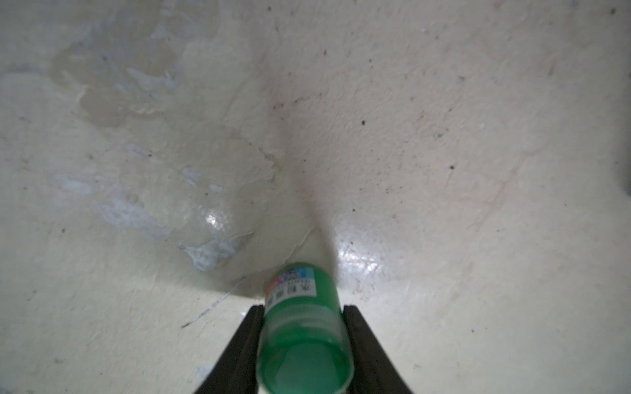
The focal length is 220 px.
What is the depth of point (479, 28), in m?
0.076
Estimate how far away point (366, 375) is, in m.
0.063
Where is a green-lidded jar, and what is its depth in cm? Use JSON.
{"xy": [305, 355], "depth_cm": 6.7}
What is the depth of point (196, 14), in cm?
6.7
